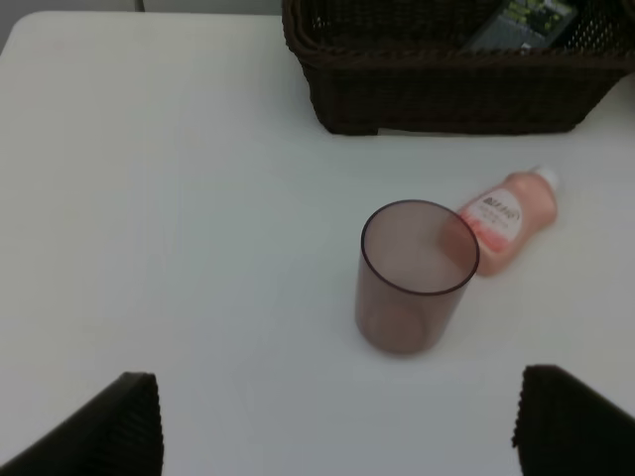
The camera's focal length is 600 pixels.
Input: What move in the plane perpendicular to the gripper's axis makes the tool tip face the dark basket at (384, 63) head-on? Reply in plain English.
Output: The move is 4.5 centimeters right and 2.1 centimeters up.
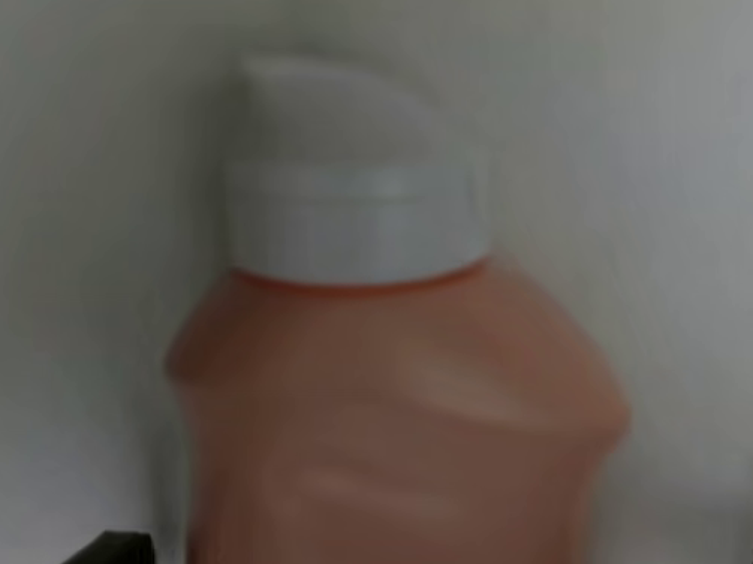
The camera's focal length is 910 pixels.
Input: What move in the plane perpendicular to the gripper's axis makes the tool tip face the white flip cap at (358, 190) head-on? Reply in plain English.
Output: The move is 1.1 centimeters left and 5.0 centimeters up.
